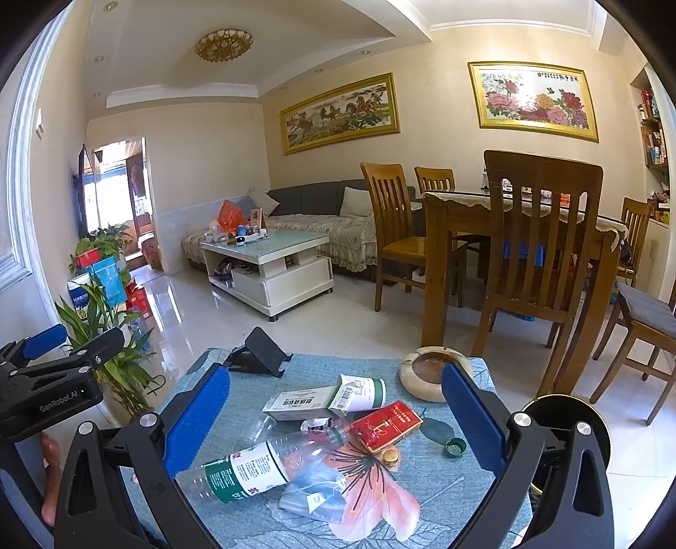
Where in the image do you see the stone ashtray, and how far from the camera (in inches)? Write "none" for anything that's not in the picture.
[431, 372], 17.6 inches
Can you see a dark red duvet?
No.
Give the pixel coordinates of the black phone stand. Write "none" for anything that's not in the picture.
[260, 353]
Say whether the empty plastic bottle seen at [249, 469] is located less than 4 inches from the camera that shot this. Write "none" for anything that's not in the picture.
No.
